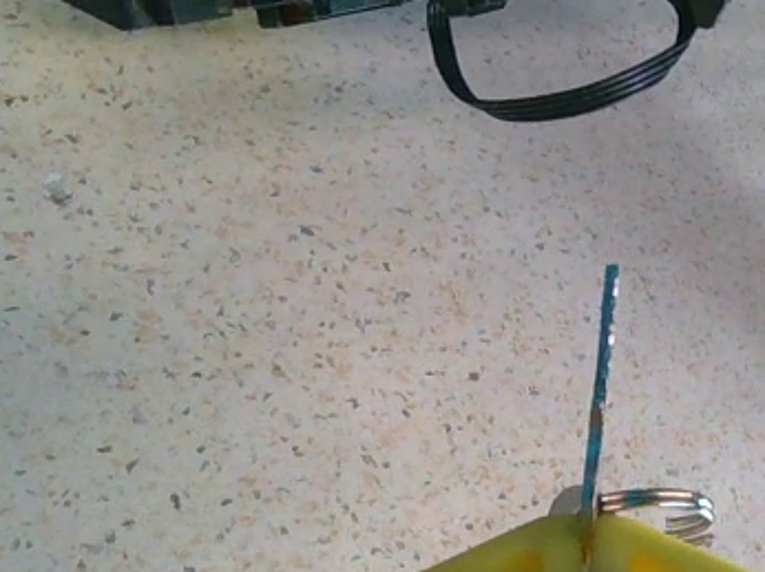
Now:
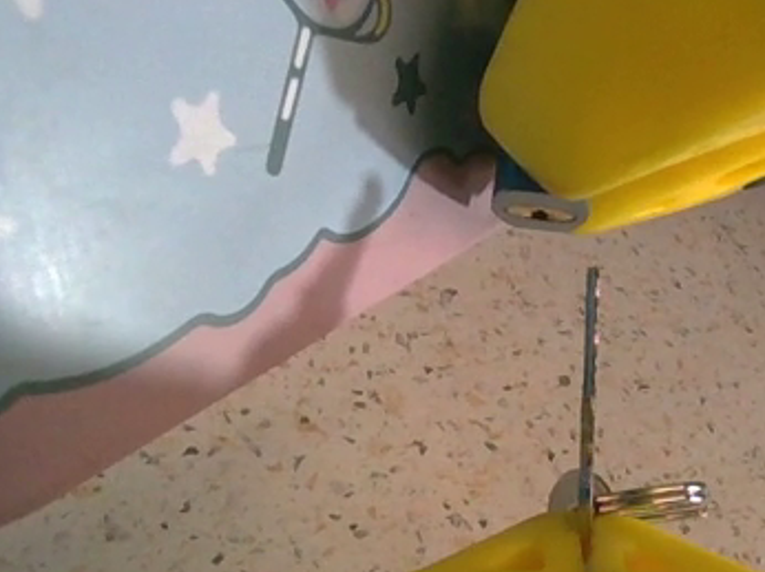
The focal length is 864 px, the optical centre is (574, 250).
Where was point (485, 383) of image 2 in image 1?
[413, 366]
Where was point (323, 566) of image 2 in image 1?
[269, 469]
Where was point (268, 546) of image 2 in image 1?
[235, 448]
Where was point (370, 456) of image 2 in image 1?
[317, 402]
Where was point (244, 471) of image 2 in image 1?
[229, 395]
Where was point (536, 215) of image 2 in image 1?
moved
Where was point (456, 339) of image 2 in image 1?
[400, 330]
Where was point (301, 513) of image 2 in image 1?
[262, 431]
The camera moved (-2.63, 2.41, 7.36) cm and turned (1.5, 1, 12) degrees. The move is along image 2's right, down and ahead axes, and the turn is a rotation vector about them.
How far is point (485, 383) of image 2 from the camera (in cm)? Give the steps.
In image 1: (413, 366)
Lens distortion: small
With the camera's turn undone = (413, 366) rotated by (-1.5, -1, -12) degrees = (427, 422)
Disparity in x = 427 - 485 = -58 px
Pixels from centre = 427 - 574 = -147 px
Depth = (focal length * move right - pixels from centre * move ahead) / disparity = (864 * (-2.63) - (-147) * 7.36) / (-58) = (-2272.32 - (-1081.92)) / (-58) = -1190.4 / (-58) = 20.5 cm
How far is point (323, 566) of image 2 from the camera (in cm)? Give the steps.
In image 1: (269, 469)
Lens distortion: small
With the camera's turn undone = (269, 469) rotated by (-1.5, -1, -12) degrees = (305, 556)
Disparity in x = 305 - 323 = -18 px
Pixels from centre = 305 - 574 = -269 px
Depth = (focal length * move right - pixels from centre * move ahead) / disparity = (864 * (-2.63) - (-269) * 7.36) / (-18) = (-2272.32 - (-1979.84)) / (-18) = -292.48 / (-18) = 16.2 cm
